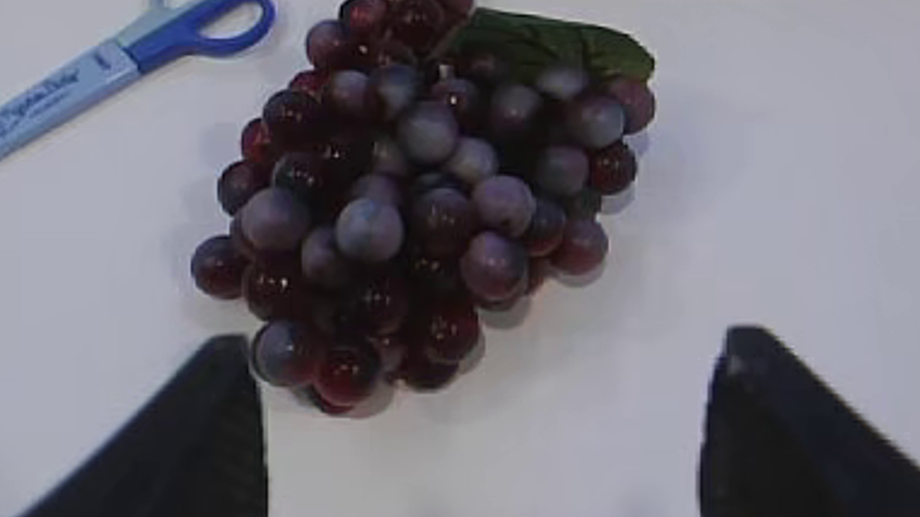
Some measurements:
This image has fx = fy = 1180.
### To correct an aim that landed on the green leaf when the grape near (x=370, y=233) was the target, which way in the image should it move, left or right?
1: left 2: right
1

### If the image were flipped left-to-right, on which side of the green leaf would the grape near (x=370, y=233) be, right or left?
1: left 2: right
2

